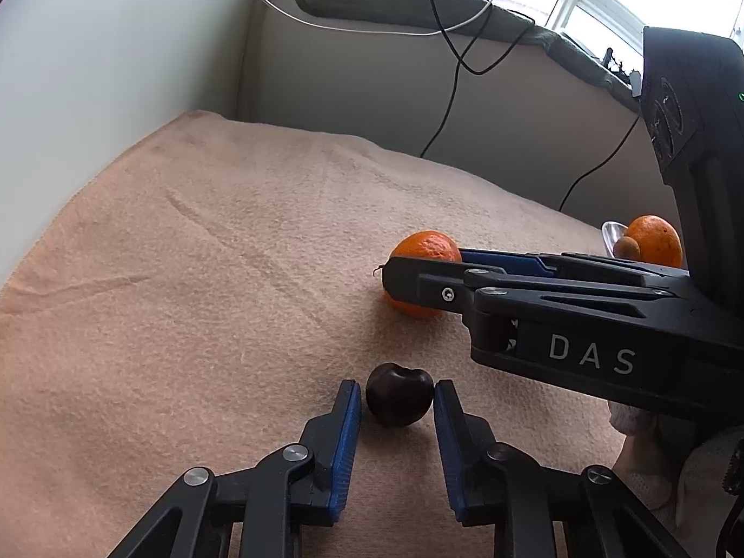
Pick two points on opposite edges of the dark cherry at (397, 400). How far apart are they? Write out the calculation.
Actual span ≈ 2.3 cm
Edge pixels: (391, 427), (405, 367)
Apparent span = √((405 - 391)² + (427 - 367)²) = 62 px
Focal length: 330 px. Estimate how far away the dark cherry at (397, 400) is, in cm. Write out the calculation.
Distance = focal length × actual span / apparent span = 330 × 2.3 / 62 = 12.2 cm
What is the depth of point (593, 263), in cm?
12.5
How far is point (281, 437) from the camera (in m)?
0.103
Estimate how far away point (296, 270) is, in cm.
15.6
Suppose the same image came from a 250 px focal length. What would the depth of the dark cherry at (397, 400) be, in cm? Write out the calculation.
Distance = focal length × actual span / apparent span = 250 × 2.3 / 62 = 9.3 cm
